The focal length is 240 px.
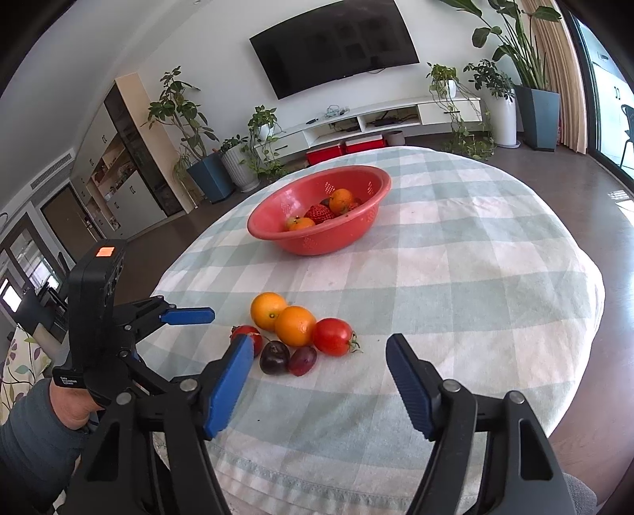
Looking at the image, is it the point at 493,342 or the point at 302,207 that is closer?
the point at 493,342

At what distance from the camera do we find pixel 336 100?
1810 mm

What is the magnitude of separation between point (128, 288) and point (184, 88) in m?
2.318

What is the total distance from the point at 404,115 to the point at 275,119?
1.193 metres

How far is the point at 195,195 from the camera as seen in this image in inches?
111.24

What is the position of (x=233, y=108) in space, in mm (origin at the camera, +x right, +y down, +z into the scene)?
(-875, -1737, 1994)

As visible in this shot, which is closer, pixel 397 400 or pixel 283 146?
pixel 397 400

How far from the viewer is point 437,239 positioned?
0.811ft

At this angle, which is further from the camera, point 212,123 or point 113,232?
point 113,232

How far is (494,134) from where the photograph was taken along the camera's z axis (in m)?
1.326

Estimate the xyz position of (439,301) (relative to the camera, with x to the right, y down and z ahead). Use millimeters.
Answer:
(107, 23, 194)

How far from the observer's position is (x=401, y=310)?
0.669ft

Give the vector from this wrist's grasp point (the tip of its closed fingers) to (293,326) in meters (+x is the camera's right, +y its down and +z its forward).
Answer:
(-0.021, 0.006, 0.068)

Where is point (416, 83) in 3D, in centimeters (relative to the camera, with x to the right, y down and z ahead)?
(85.9, -166.2, 149.2)

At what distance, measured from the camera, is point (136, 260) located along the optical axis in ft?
8.376

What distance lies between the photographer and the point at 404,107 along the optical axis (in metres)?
1.623

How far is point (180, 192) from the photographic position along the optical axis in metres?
2.718

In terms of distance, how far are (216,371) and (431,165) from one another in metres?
0.469

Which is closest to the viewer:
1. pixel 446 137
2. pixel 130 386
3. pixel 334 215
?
pixel 130 386

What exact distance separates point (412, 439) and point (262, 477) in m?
0.109

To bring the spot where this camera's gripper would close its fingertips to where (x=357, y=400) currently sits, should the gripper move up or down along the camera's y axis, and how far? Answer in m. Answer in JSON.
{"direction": "down", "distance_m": 0.055}

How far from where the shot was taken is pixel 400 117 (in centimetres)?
172.2

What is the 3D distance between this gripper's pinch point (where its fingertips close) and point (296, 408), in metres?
0.081

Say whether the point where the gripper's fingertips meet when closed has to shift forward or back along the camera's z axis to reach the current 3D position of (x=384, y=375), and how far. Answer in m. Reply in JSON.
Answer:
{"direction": "forward", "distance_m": 0.037}

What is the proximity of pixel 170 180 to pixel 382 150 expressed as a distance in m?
3.054

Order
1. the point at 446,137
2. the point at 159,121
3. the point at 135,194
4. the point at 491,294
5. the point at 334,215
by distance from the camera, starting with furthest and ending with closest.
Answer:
the point at 135,194, the point at 159,121, the point at 446,137, the point at 334,215, the point at 491,294

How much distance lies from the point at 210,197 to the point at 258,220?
2605 mm
